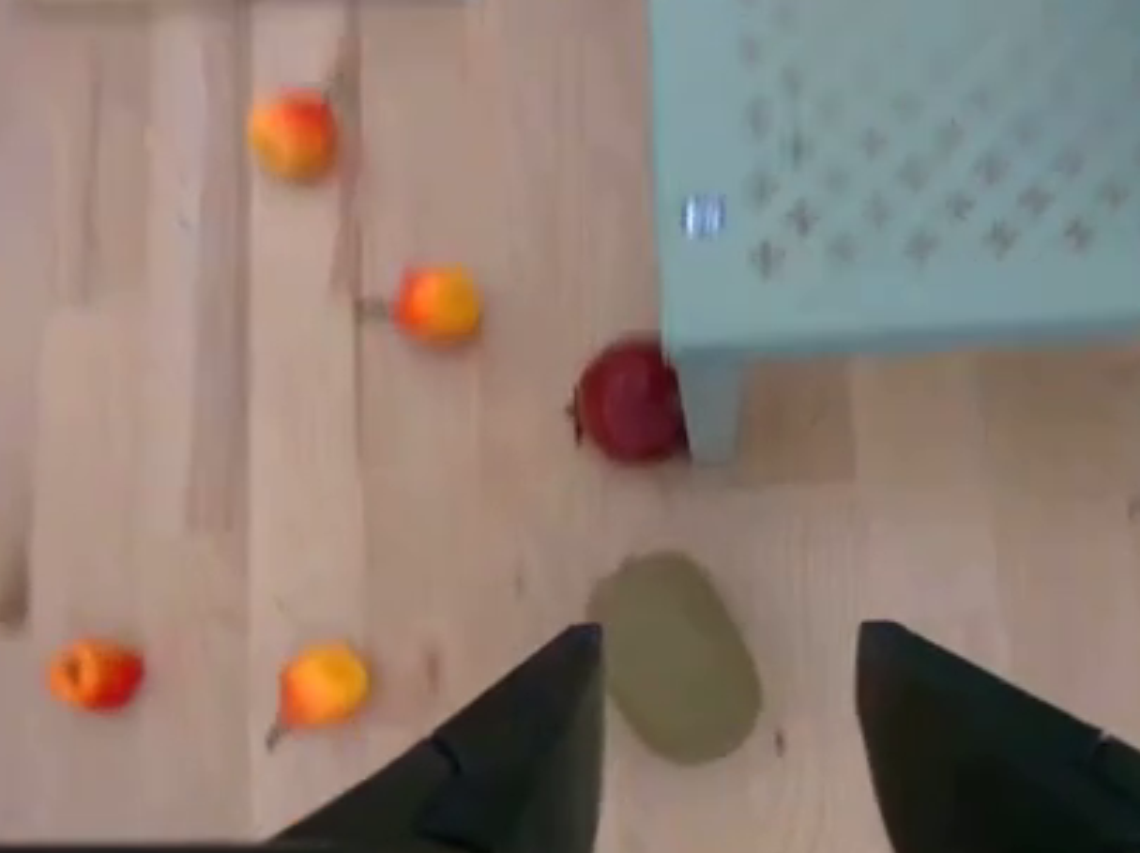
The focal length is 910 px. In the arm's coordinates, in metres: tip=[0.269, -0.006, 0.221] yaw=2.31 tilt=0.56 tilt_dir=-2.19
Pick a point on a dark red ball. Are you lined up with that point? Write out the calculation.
Dark red ball: pixel (634, 403)
Spot straight below the gripper: (751, 668)
Error right in the picture ~ -0.038 m
Error up in the picture ~ 0.089 m
Picture right, in the arm's axes = (cos(yaw), sin(yaw)) = (cos(2.31), sin(2.31)) = (-0.674, 0.739)
Picture up, in the arm's axes = (-sin(yaw), cos(yaw)) = (-0.739, -0.674)
Move = error right * picture right + error up * picture up = -0.038 * (-0.674, 0.739) + 0.089 * (-0.739, -0.674) = (-0.040, -0.088) m
Goal = tip + move = (0.269, -0.006) + (-0.040, -0.088) = (0.229, -0.094) m
Distance to move = sqrt((-0.040)**2 + (-0.088)**2) = 0.097 m
Lined up (within 0.02 m)? 0.097 >= 0.02, so no
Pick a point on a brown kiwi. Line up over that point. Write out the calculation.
Brown kiwi: pixel (676, 657)
Spot straight below the gripper: (751, 668)
Error right in the picture ~ -0.025 m
Error up in the picture ~ 0.004 m
Picture right, in the arm's axes = (cos(yaw), sin(yaw)) = (cos(2.31), sin(2.31)) = (-0.674, 0.739)
Picture up, in the arm's axes = (-sin(yaw), cos(yaw)) = (-0.739, -0.674)
Move = error right * picture right + error up * picture up = -0.025 * (-0.674, 0.739) + 0.004 * (-0.739, -0.674) = (0.014, -0.021) m
Goal = tip + move = (0.269, -0.006) + (0.014, -0.021) = (0.283, -0.027) m
Distance to move = sqrt(0.014**2 + (-0.021)**2) = 0.025 m
Lined up to begin with (within 0.02 m)? 0.025 >= 0.02, so no
